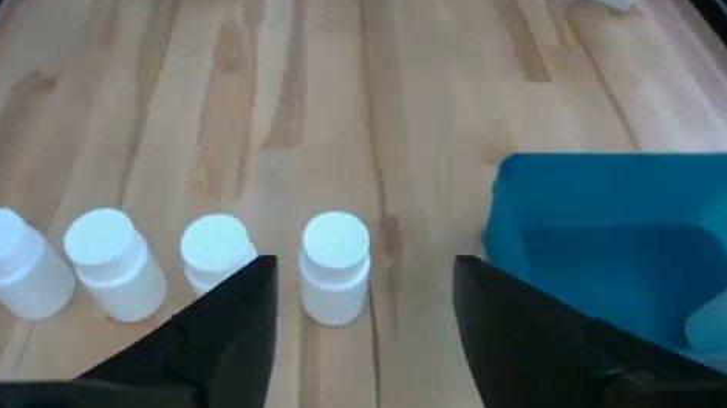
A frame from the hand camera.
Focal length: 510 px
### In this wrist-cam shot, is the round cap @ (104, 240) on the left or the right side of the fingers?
Left.

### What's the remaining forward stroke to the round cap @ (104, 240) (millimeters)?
146 mm.

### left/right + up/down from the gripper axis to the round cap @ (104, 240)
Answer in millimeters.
131 mm to the left / 61 mm down.

